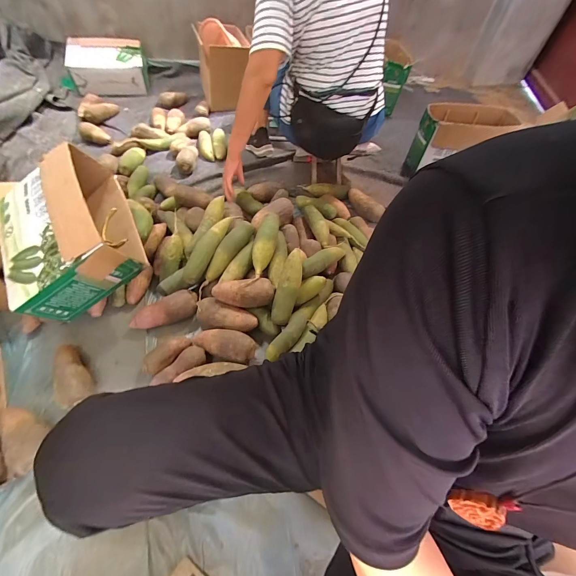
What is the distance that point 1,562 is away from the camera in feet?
1.809

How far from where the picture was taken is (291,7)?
2.554 feet

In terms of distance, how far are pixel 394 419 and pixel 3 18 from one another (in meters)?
2.627

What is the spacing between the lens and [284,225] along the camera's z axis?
97.6cm

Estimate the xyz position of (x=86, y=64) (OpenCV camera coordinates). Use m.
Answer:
(-1.074, -1.195, 1.592)

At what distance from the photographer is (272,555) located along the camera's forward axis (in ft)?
1.895

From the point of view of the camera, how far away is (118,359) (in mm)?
789

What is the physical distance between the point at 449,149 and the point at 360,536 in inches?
57.55

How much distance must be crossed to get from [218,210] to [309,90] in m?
0.473

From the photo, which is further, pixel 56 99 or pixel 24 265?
pixel 56 99

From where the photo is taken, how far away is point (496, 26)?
198.9 centimetres

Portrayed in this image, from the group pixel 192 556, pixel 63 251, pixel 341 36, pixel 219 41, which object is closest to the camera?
pixel 192 556

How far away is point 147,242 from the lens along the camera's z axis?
0.884 metres

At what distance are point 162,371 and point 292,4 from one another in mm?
999

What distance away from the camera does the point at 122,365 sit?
30.72 inches

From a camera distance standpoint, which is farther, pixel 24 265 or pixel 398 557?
pixel 24 265

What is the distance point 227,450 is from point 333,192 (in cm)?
108.9

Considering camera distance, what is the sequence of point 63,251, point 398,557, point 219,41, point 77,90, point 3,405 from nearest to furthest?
point 398,557
point 63,251
point 3,405
point 219,41
point 77,90

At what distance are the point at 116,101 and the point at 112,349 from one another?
58.58 inches

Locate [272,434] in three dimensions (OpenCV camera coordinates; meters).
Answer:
(-0.019, 0.179, 0.364)

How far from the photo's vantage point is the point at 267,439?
0.360 metres

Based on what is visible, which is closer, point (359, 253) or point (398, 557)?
point (398, 557)

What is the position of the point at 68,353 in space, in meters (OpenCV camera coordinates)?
(-0.540, 0.162, 0.733)
